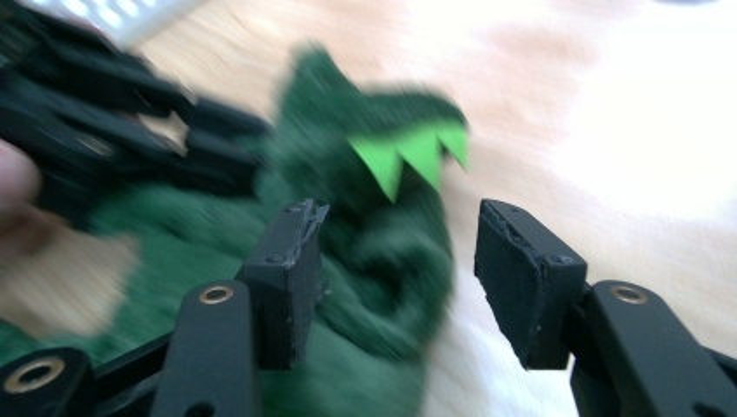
How far into the scene is the point at (x=136, y=251), counting from the camera? Report lengths in cm.

17.8

How far away does the point at (x=437, y=254) sit from the point where this was shot? Report lengths in cm.

14.5

How much distance separates the camera from the point at (x=308, y=158)? Report lengths in cm.

15.4

Is the point at (x=164, y=46) further back in the scene than the point at (x=541, y=263)? Return a boolean.

True

Tell me how far into the scene the point at (x=624, y=258) sits, measured from the camera. Report lengths in cm.

15.4

Where along the depth axis is the point at (x=520, y=19), counting from the camera? Report lengths in cm.

25.1

how far is it the point at (x=136, y=251) to the point at (x=437, y=254)
Report lengths in cm.

14.0

